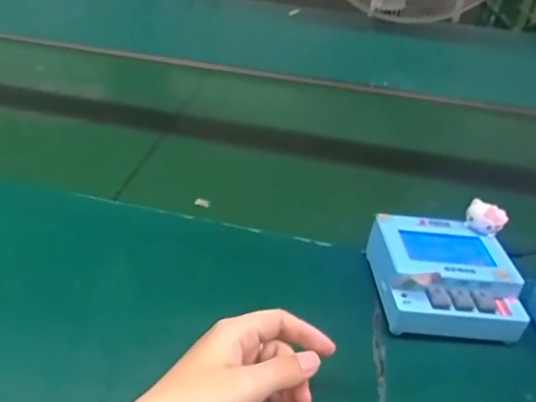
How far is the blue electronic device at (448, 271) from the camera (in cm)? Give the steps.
Endpoints: (373, 279), (523, 279)
Real size ~ 12.3 cm
Apparent size = 523 - 373 = 150 px
Focal length ~ 520 px
Distance from the camera = focal length * real size / apparent size = 520 * 12.3 / 150 = 42.6 cm
